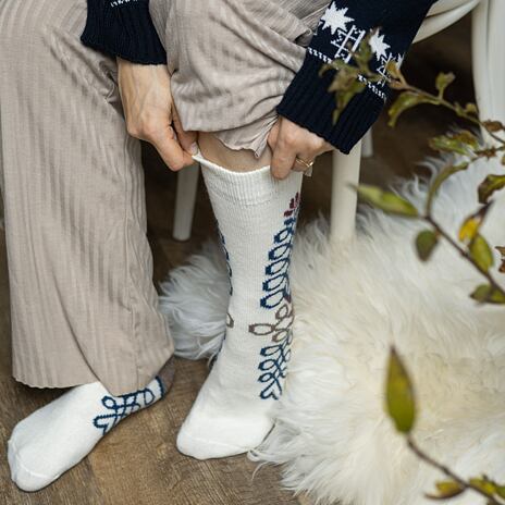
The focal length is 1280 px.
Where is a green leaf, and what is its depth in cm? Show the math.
Location: (399, 395)
Opposite edges: (393, 348), (405, 432)
Size in pixels = sqrt((405 - 393)**2 + (432 - 348)**2) = 85 px
Real size ~ 6.5 cm
Depth = focal length * real size / size in pixels = 1280 * 6.5 / 85 = 97.9 cm
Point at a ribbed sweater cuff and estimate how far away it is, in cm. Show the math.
Location: (323, 105)
Opposite edges: (290, 86), (367, 128)
Size in pixels = sqrt((367 - 290)**2 + (128 - 86)**2) = 88 px
Real size ~ 10.6 cm
Depth = focal length * real size / size in pixels = 1280 * 10.6 / 88 = 154.2 cm
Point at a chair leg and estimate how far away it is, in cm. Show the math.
Location: (345, 194)
Opposite edges: (341, 241), (358, 143)
Size in pixels = sqrt((358 - 341)**2 + (241 - 143)**2) = 99 px
Real size ~ 14.9 cm
Depth = focal length * real size / size in pixels = 1280 * 14.9 / 99 = 192.6 cm
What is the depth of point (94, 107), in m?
1.684
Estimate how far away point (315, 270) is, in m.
1.928
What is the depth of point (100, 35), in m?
1.639
